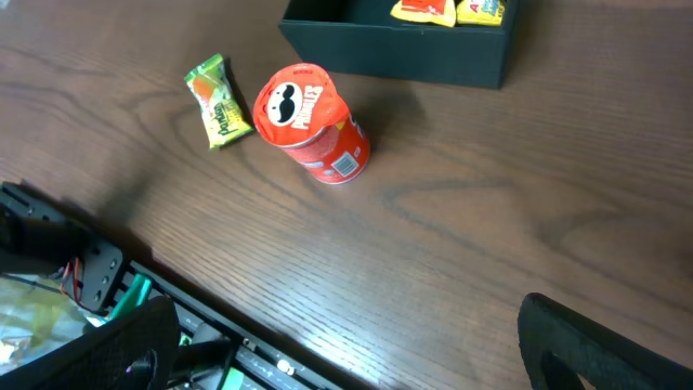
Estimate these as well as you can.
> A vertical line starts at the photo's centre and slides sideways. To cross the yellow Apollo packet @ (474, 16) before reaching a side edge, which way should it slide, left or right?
right
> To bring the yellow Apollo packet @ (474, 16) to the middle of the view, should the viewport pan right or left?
right
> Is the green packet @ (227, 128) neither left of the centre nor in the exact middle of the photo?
no
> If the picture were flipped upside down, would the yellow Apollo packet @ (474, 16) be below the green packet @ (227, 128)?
yes
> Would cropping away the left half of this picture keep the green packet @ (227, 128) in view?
no
